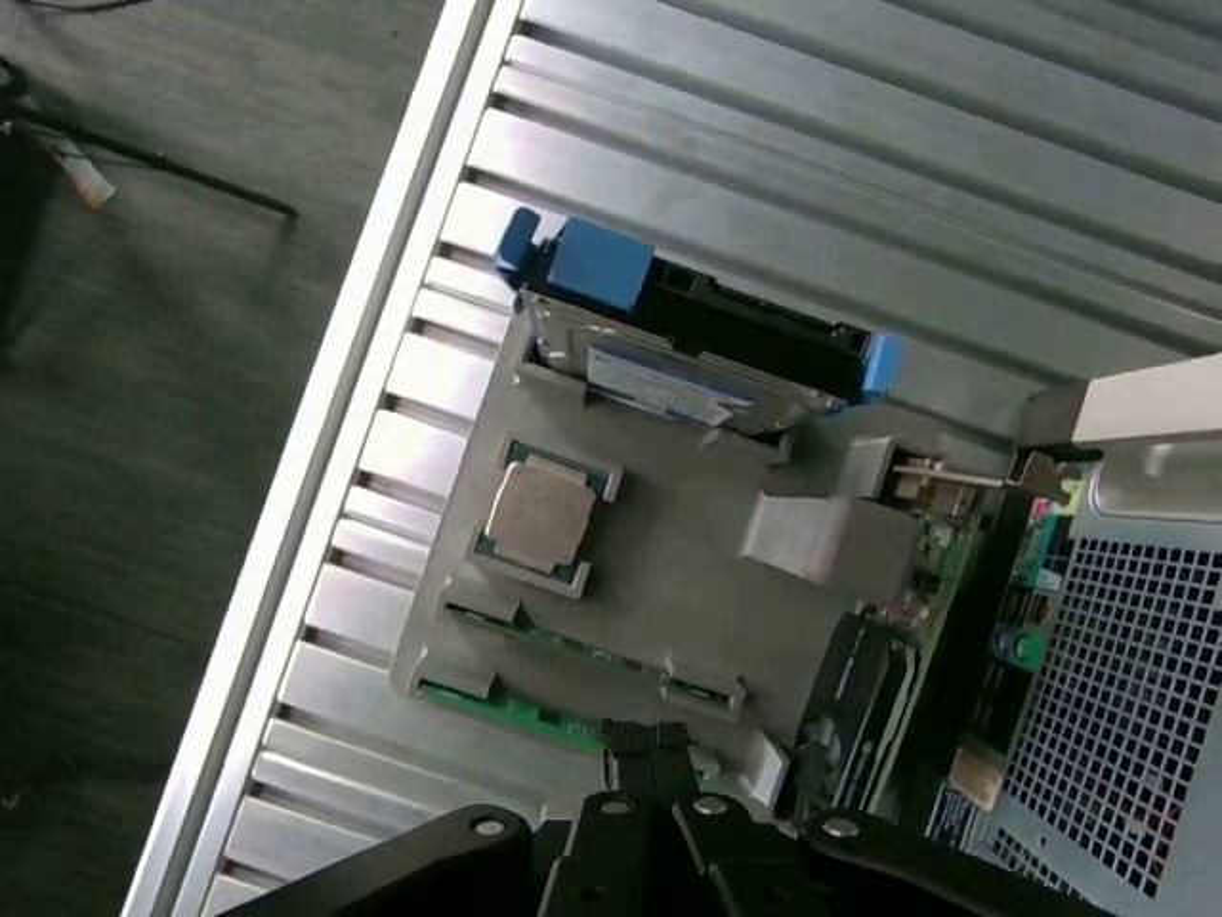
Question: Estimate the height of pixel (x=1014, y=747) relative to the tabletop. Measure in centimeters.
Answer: Its height is 5.8 cm.

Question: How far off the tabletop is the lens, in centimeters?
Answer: The camera is at 37.0 cm.

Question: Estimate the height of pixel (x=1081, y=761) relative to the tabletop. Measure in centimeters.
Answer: Its height is 9.6 cm.

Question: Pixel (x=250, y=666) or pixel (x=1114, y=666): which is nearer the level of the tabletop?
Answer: Pixel (x=250, y=666) is lower.

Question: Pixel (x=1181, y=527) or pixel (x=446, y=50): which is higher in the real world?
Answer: It's pixel (x=1181, y=527).

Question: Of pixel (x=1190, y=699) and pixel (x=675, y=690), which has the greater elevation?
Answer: It's pixel (x=1190, y=699).

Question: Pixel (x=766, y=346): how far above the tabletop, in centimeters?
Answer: It's 15.6 cm up.

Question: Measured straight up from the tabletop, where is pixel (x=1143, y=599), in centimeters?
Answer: Its height is 10.3 cm.

